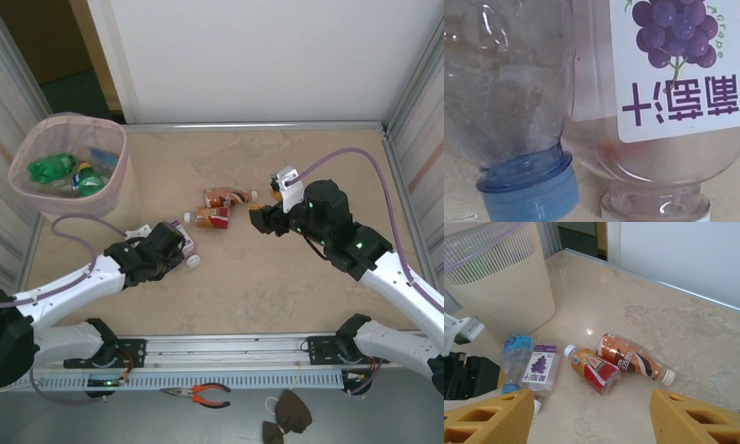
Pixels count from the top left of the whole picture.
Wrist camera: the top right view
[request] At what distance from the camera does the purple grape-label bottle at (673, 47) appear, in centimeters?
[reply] 13.9
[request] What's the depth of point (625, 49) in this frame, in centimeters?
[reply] 13.2
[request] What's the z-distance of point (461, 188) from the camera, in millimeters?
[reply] 154
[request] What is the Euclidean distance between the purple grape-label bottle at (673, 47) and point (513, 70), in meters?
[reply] 0.054
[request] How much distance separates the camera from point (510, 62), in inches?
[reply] 4.9
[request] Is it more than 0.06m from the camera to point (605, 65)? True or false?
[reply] True
